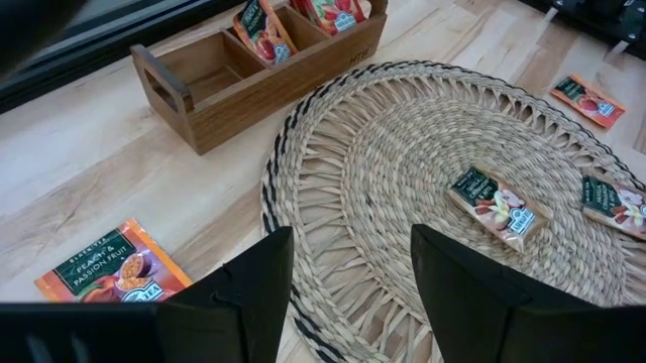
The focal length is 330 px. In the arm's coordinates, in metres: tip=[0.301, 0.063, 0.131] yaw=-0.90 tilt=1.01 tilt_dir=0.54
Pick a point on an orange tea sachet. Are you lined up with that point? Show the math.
Orange tea sachet: at (122, 270)
Spot straight below the gripper: (302, 333)
Offset right in the image: about -0.122 m
Offset up in the image: about 0.034 m
Image right, in the arm's axes = (cos(yaw), sin(yaw)) = (cos(-0.90), sin(-0.90)) = (0.622, -0.783)
Image up, in the arm's axes = (-sin(yaw), cos(yaw)) = (0.783, 0.622)
Move = offset right * image right + offset up * image up = -0.122 * (0.622, -0.783) + 0.034 * (0.783, 0.622) = (-0.049, 0.117) m
New position = tip + move = (0.301, 0.063) + (-0.049, 0.117) = (0.252, 0.180) m
Length of the move = sqrt((-0.049)^2 + 0.117^2) = 0.127 m
Lined up (within 0.02 m)? 0.127 >= 0.02, so no
